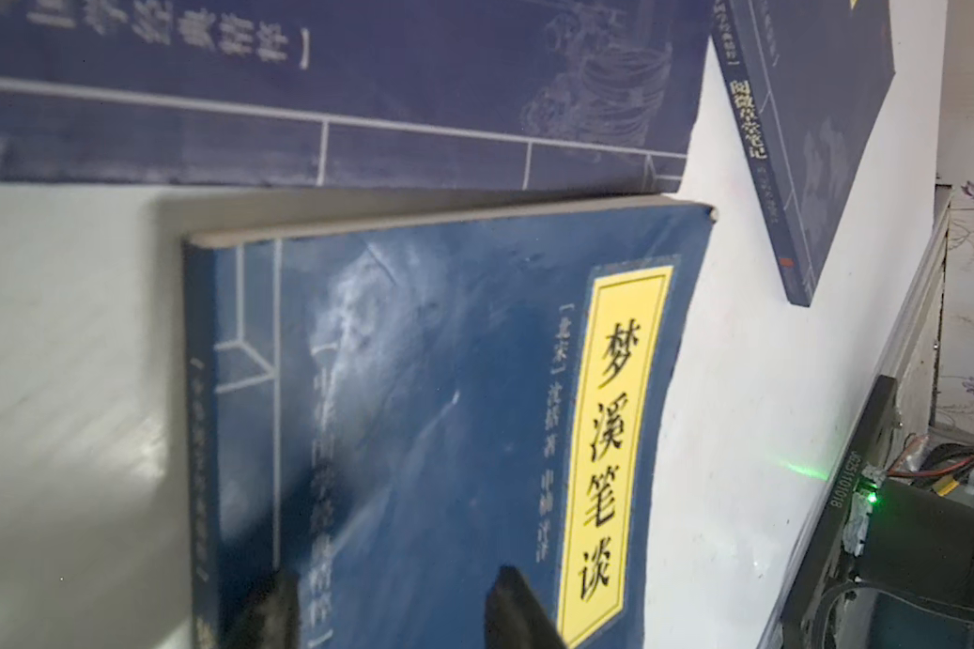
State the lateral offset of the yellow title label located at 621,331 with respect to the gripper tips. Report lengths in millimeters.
right: 54mm

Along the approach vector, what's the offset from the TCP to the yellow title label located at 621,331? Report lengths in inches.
2.6in

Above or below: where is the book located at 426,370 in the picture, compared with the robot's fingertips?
above

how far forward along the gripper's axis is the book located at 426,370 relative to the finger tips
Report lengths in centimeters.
2.7cm

